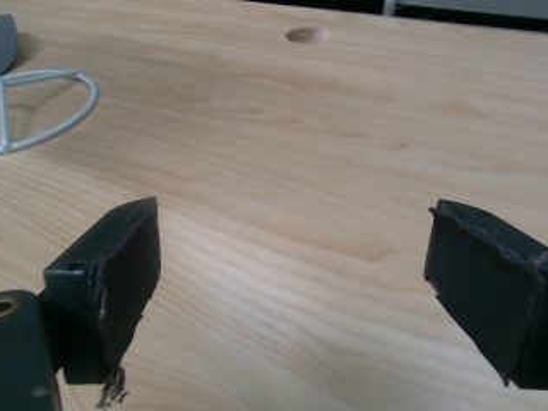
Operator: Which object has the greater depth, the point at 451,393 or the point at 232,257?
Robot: The point at 232,257
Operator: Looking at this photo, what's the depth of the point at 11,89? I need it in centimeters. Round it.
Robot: 35 centimeters
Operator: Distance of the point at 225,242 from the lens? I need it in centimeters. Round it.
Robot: 21 centimeters
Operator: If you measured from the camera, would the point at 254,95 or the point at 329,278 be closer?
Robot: The point at 329,278
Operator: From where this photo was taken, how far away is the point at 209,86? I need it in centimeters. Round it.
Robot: 34 centimeters
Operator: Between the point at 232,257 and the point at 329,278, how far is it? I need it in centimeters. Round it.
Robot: 5 centimeters
